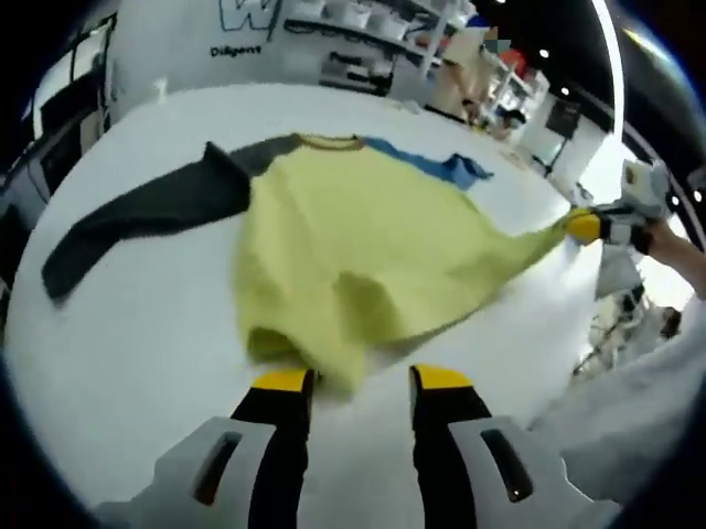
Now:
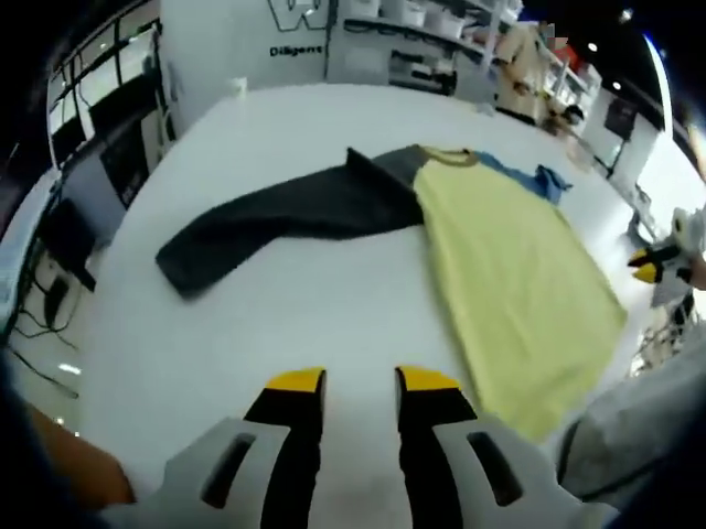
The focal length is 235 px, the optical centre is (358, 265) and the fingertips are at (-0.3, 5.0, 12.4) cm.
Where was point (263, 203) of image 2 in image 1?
[121, 205]
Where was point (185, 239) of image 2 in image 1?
[63, 248]
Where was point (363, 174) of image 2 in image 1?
[218, 167]
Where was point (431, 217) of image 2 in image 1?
[259, 203]
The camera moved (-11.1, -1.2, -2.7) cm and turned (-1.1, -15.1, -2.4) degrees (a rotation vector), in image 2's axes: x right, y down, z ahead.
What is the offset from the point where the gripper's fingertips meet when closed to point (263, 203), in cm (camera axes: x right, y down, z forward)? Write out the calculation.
Same point in image 1: (121, 205)
Lens distortion: too large to triangulate
Depth: about 23.9 cm
Right of the camera: about -10.6 cm
Down from the camera: about -6.9 cm
Offset = (right, down, depth) - fingertips = (-10.6, -6.9, 23.9) - (-0.3, 5.0, 12.4) = (-10.3, -11.9, 11.5) cm
Between the fingers? no
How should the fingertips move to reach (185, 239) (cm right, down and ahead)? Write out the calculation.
Same point in image 1: (63, 248)
Lens distortion: too large to triangulate
Depth: about 20.5 cm
Right of the camera: about -18.9 cm
Down from the camera: about -2.8 cm
Offset = (right, down, depth) - fingertips = (-18.9, -2.8, 20.5) - (-0.3, 5.0, 12.4) = (-18.6, -7.8, 8.1) cm
Between the fingers? no
